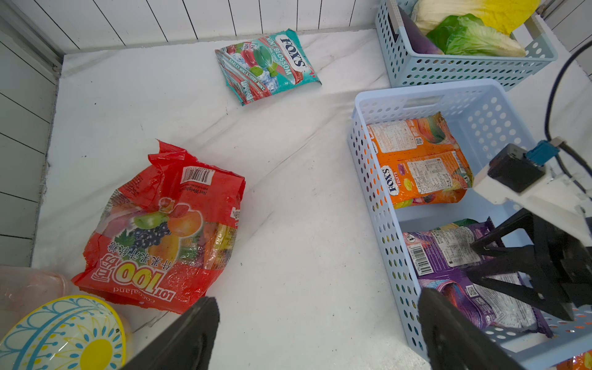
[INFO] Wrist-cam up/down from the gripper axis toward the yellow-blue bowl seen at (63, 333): down
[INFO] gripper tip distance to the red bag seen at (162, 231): 20.3 centimeters
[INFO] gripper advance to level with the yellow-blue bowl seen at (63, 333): 7.0 centimeters
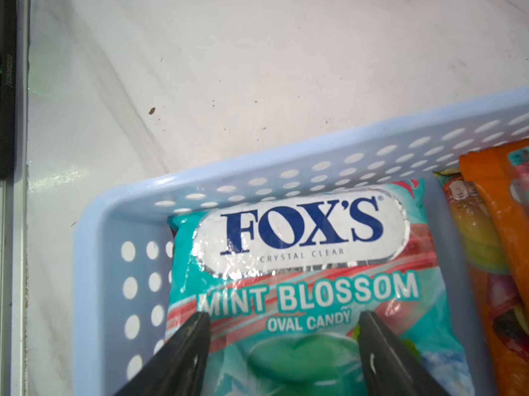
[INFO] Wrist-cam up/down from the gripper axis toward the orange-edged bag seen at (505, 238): up
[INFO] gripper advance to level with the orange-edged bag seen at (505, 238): 3.1 centimeters
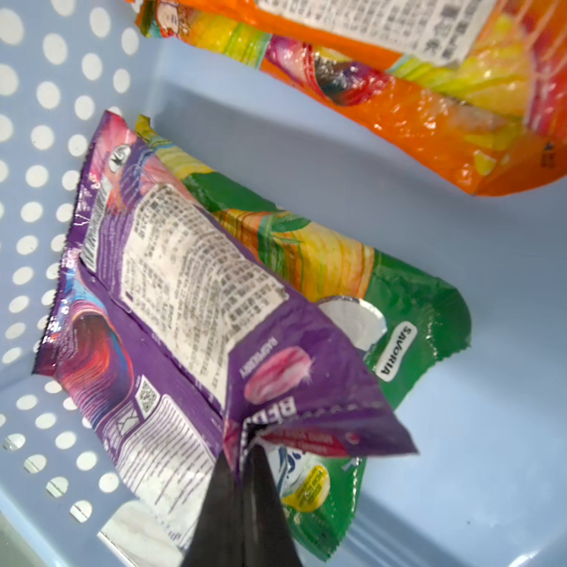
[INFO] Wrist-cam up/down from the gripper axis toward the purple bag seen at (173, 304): up
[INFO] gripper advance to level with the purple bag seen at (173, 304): 3.2 centimeters
